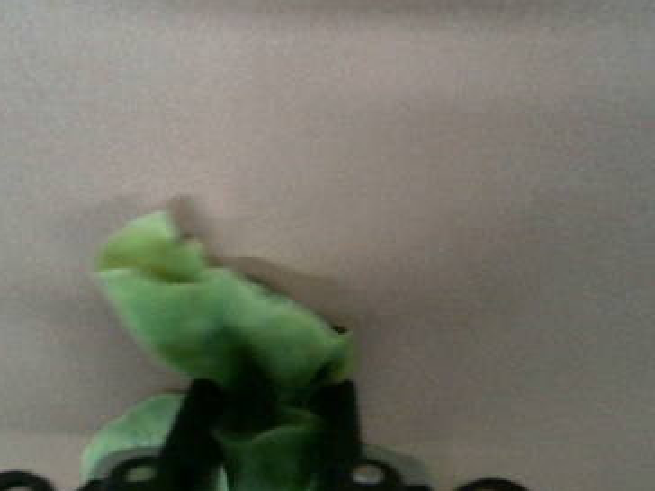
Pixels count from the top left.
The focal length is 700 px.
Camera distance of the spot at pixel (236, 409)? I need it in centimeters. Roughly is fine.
15
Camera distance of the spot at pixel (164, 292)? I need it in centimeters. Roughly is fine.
14
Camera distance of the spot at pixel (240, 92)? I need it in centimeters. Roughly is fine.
13
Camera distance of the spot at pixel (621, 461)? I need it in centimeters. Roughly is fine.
17
